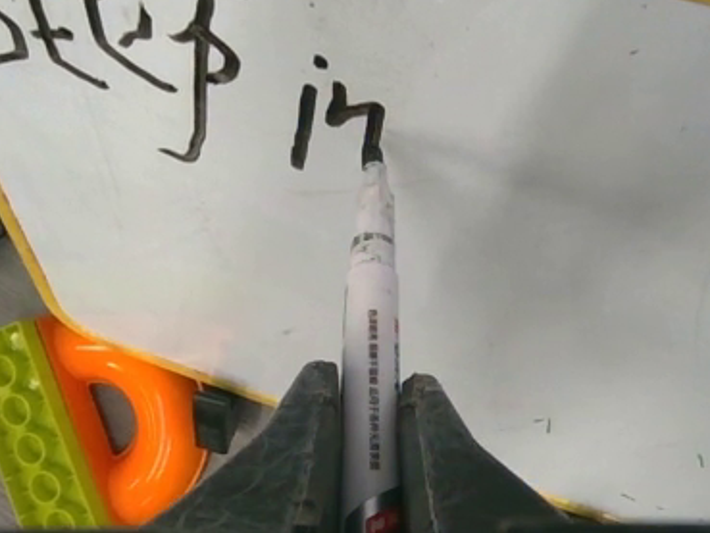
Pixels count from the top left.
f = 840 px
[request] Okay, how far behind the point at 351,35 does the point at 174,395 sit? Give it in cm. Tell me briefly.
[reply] The gap is 16.7 centimeters.
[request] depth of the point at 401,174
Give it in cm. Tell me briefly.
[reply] Estimated at 18.8 centimeters.
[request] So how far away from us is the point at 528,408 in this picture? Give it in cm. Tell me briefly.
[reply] About 24.9 centimeters.
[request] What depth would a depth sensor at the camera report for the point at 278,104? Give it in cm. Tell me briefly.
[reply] Around 18.6 centimeters.
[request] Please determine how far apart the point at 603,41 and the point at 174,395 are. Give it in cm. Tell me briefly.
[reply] The distance is about 23.7 centimeters.
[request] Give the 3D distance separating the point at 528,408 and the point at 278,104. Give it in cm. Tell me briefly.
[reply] Estimated: 12.3 centimeters.
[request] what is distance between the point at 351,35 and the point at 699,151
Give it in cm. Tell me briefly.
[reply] Approximately 6.9 centimeters.
